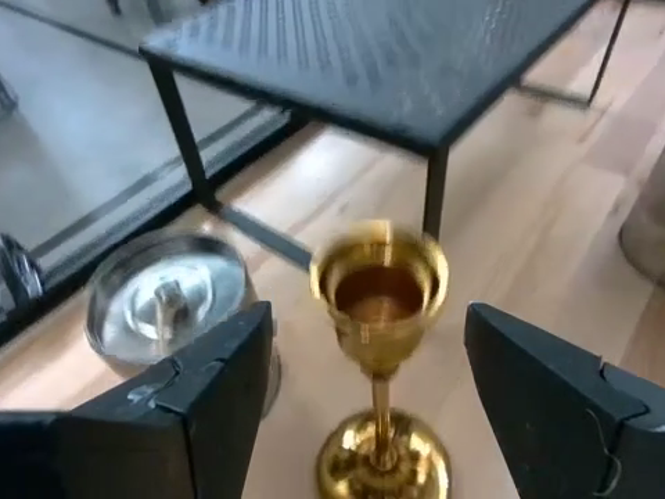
pixel of the brass candle stick holder ... [378, 294]
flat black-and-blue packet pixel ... not in frame
